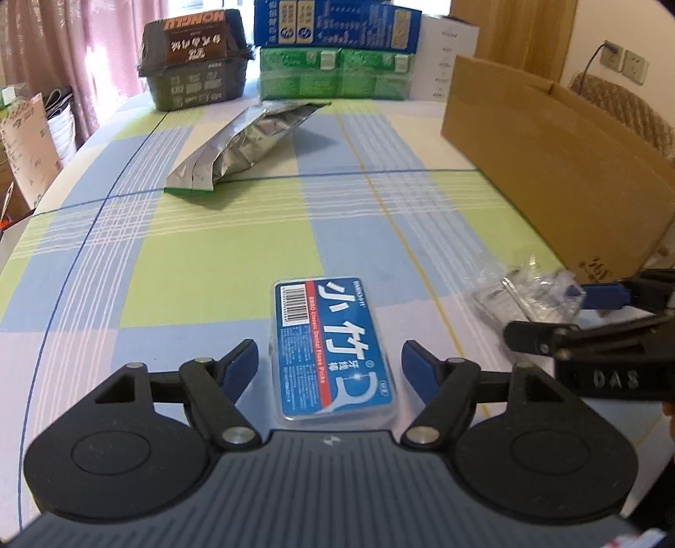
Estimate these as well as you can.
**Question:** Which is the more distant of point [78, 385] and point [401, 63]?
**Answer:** point [401, 63]

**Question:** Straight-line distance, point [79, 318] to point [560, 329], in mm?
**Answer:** roughly 302 millimetres

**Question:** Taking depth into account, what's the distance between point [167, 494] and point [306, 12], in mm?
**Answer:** roughly 548 millimetres

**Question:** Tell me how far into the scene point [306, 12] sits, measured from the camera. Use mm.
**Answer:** roughly 369 millimetres

